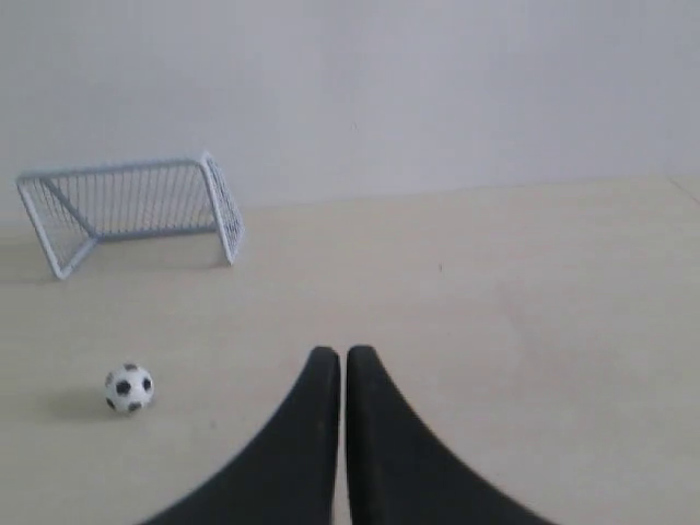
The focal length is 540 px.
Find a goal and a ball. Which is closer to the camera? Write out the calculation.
Goal: at (81, 208), depth ≈ 66.7 cm
Ball: at (127, 383), depth ≈ 41.6 cm
Depths: 41.6 < 66.7
Closer: ball
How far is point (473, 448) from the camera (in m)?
0.373
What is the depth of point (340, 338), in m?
0.483
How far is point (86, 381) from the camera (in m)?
0.472
